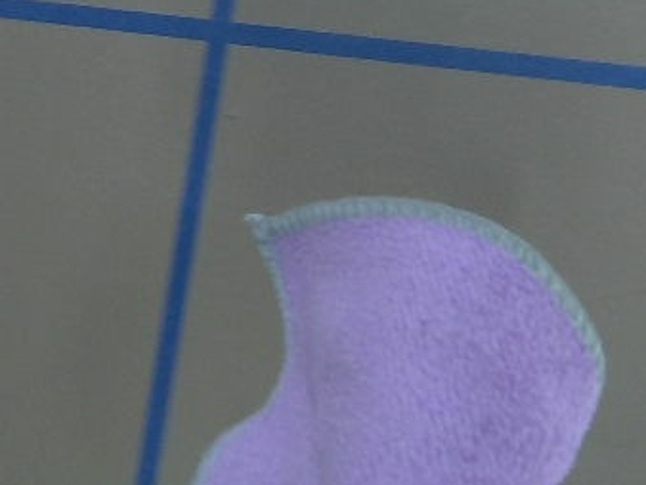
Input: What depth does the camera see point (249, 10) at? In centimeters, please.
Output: 40.6
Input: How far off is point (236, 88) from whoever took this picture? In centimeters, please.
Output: 40.7
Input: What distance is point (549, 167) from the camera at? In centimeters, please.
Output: 39.7
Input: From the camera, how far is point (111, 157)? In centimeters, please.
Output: 41.1
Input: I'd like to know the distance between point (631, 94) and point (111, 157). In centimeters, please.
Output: 23.7
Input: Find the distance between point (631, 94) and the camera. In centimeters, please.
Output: 39.5
